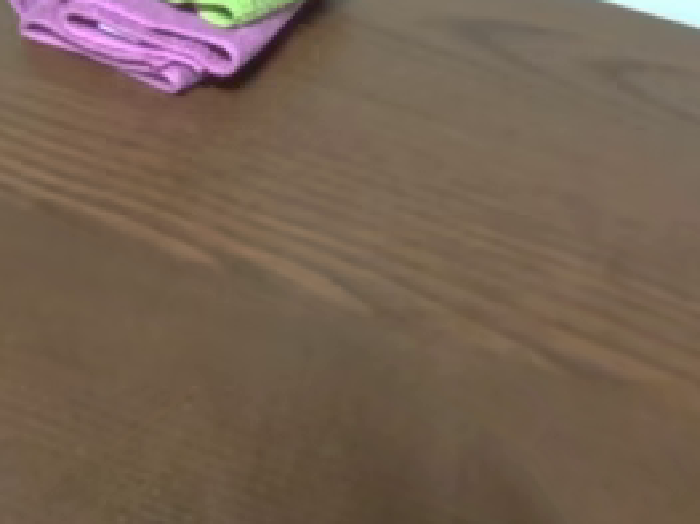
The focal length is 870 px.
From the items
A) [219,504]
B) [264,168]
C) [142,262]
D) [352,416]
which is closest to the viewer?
[219,504]

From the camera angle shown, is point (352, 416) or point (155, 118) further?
point (155, 118)

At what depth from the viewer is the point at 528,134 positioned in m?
0.45

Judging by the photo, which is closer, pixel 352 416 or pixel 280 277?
pixel 352 416

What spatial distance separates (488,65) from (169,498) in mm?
319

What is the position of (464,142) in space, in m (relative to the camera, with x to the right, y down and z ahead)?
(0.057, -0.060, 0.428)

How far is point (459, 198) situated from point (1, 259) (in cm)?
19.5

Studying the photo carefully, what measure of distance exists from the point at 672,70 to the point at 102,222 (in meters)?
0.37

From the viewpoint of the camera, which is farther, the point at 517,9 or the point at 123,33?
the point at 517,9

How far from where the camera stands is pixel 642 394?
328mm

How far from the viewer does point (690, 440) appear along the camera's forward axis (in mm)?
316

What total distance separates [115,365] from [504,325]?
0.481 feet

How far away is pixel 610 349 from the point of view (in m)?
0.34

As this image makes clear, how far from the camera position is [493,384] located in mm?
320

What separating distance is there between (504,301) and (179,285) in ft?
0.42

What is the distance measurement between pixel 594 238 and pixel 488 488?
14.9cm

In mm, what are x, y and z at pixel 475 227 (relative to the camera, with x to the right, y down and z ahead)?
(55, -16, 383)

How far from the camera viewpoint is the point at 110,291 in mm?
319

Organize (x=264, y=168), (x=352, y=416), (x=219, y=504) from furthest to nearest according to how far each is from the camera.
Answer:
(x=264, y=168) > (x=352, y=416) > (x=219, y=504)

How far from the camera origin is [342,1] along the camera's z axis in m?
0.52

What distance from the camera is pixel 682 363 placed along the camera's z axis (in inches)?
13.57

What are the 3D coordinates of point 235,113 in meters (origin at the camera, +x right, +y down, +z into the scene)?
(-0.055, -0.072, 0.413)

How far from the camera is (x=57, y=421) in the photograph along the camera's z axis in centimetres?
27.8
